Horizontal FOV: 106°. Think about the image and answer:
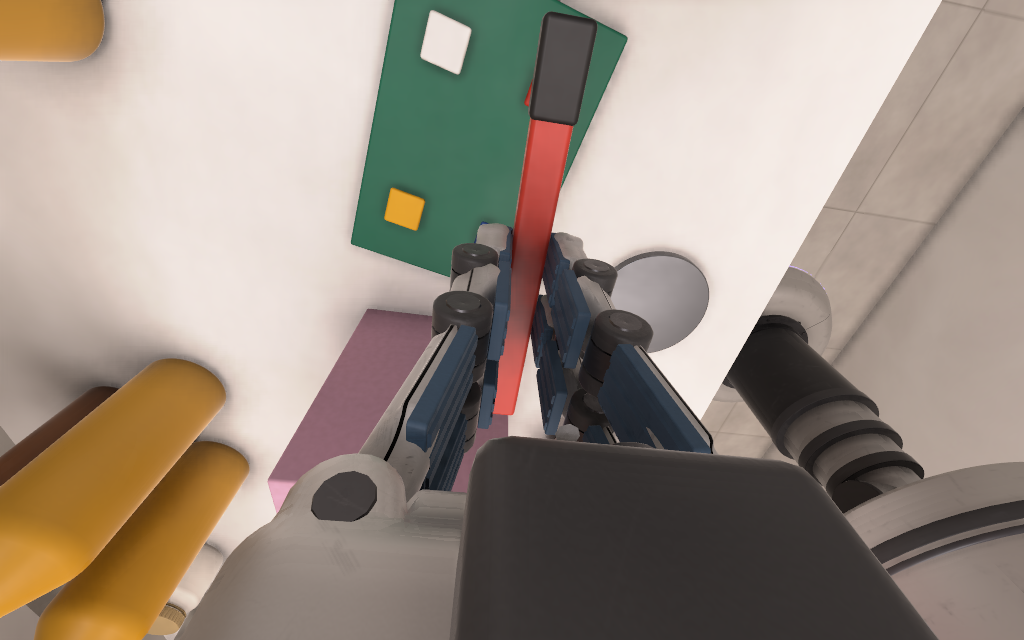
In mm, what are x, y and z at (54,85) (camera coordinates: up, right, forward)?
(157, -307, 263)

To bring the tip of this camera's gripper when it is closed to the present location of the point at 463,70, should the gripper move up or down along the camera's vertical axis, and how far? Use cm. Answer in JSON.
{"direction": "up", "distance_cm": 15.5}

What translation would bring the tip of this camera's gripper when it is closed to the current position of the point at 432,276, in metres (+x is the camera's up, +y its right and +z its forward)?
(0.032, -0.074, 0.193)

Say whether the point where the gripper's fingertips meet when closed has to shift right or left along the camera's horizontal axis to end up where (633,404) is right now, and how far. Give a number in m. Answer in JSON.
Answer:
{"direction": "right", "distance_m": 0.022}

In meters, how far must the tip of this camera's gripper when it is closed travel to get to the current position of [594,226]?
0.20

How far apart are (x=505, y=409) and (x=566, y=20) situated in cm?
15.3

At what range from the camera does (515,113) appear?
0.869 ft

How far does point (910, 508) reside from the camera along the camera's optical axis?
416mm

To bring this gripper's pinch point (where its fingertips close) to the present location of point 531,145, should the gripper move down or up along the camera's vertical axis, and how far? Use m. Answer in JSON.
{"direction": "up", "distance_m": 0.052}

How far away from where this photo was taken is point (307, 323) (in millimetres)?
366

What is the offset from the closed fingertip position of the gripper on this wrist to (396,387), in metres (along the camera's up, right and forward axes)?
(-0.054, -0.086, 0.128)

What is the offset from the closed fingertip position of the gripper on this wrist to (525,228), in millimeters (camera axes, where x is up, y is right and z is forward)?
(28, 1, -6)

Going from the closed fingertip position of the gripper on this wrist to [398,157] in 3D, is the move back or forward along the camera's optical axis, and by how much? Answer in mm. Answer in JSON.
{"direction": "forward", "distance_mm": 129}

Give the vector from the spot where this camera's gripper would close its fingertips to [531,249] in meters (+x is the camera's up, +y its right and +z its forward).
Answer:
(0.021, 0.003, -0.002)

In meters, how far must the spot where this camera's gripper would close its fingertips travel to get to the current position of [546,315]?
0.01

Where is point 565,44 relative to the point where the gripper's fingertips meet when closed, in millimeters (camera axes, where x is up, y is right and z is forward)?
(74, 11, -36)

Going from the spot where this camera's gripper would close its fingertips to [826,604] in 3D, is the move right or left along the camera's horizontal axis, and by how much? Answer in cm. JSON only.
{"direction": "right", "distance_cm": 1.6}

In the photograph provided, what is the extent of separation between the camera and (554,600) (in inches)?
0.91
